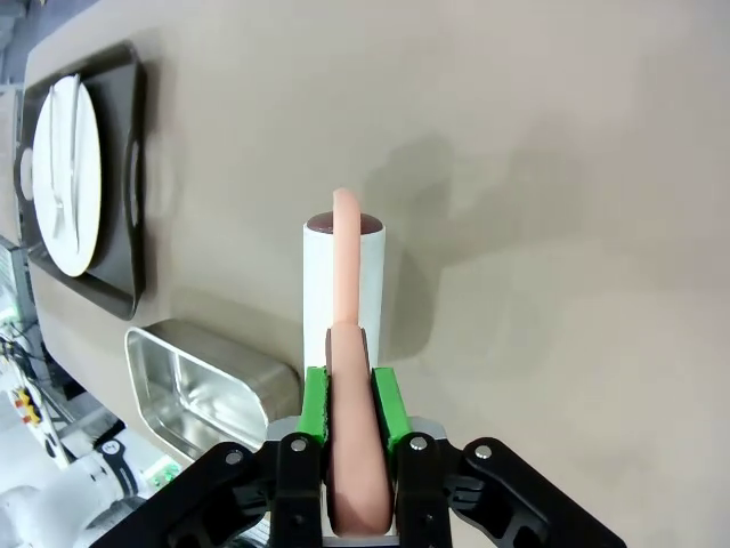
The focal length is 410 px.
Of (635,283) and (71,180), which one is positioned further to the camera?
(71,180)

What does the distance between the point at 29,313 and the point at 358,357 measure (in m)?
1.810

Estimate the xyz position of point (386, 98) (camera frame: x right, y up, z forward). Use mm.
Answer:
(12, 112, 237)

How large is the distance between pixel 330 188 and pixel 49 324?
2.248ft

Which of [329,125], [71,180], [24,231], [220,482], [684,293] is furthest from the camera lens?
[24,231]

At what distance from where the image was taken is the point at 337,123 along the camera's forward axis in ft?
0.839

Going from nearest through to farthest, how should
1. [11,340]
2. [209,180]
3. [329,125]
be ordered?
[329,125] → [209,180] → [11,340]

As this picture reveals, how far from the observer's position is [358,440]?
110 mm

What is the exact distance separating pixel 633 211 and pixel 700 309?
0.072 metres

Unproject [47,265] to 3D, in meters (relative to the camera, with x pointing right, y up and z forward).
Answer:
(-0.489, 0.025, 0.500)

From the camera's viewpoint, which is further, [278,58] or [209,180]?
[209,180]

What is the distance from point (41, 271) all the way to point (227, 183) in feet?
1.771

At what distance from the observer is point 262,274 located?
1.043 feet

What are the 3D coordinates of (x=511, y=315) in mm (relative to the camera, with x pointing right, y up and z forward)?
(87, -20, 238)

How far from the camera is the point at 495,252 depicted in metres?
0.233

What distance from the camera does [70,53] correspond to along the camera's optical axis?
391mm

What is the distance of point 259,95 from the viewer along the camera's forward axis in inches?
10.89

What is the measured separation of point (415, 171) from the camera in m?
0.241

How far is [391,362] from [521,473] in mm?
196

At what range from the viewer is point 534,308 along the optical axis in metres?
0.230

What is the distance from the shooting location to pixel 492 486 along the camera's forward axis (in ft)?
0.297

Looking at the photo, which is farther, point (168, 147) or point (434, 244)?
point (168, 147)

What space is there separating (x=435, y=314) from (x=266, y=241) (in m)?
0.139
